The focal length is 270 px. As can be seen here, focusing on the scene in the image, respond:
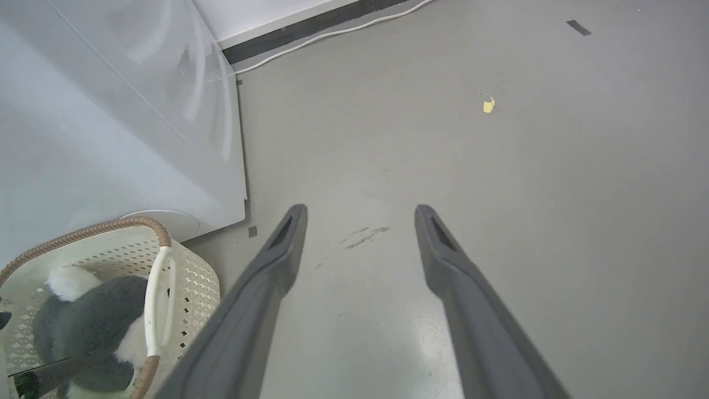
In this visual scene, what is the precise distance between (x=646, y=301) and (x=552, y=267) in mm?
114

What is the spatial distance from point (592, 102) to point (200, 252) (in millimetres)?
777

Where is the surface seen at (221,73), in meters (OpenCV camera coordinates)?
(-0.307, -0.286, 0.632)

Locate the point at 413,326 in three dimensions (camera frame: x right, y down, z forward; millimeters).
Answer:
(84, 179, 367)

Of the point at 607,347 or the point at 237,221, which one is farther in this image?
the point at 237,221

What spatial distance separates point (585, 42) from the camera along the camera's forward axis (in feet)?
1.877

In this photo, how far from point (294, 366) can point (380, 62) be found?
63.5 centimetres

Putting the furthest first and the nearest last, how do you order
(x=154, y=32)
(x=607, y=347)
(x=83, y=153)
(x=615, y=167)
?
1. (x=615, y=167)
2. (x=154, y=32)
3. (x=607, y=347)
4. (x=83, y=153)

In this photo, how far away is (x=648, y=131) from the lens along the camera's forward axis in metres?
0.443

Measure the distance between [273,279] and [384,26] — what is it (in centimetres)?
80.0

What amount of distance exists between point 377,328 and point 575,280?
0.910 ft

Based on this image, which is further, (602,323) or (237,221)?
(237,221)

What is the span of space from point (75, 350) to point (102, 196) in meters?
0.181

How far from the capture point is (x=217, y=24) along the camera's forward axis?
2.185ft

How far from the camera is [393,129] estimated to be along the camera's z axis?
54.5 centimetres

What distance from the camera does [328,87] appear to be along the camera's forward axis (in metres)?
0.638

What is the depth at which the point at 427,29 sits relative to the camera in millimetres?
676

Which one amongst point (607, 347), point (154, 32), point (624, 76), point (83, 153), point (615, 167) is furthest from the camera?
point (624, 76)

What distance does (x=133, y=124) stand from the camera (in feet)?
0.882

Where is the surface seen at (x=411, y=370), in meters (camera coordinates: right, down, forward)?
(0.076, 0.224, 0.341)

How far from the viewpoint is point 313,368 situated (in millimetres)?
364

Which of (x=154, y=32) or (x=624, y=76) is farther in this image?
(x=624, y=76)

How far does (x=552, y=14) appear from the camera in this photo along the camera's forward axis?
0.633 m
